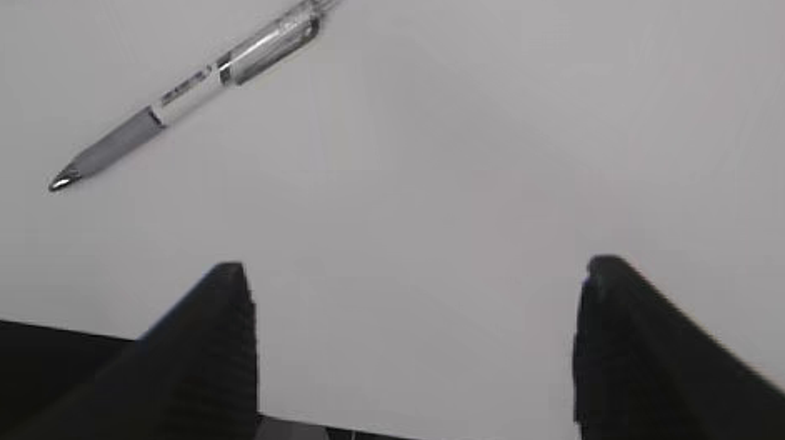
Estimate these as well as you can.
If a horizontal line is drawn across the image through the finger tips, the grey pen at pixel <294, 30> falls above it.
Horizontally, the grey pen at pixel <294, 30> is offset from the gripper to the left.
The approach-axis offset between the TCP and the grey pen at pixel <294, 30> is 0.23 m.
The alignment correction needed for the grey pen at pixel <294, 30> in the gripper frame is 0.04 m to the left and 0.04 m down.
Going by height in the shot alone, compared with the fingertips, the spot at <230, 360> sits lower.
